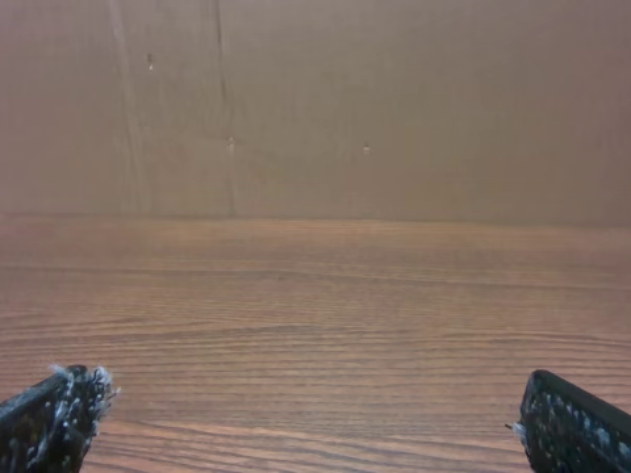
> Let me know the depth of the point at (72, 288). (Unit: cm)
Depth: 47.9cm.
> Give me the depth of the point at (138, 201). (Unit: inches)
Estimated at 26.0in.
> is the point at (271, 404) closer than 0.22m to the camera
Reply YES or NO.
NO
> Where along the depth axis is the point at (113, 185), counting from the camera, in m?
Roughly 0.651m.
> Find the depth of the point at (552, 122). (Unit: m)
Its depth is about 0.558m.
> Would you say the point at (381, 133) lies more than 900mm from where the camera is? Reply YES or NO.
NO
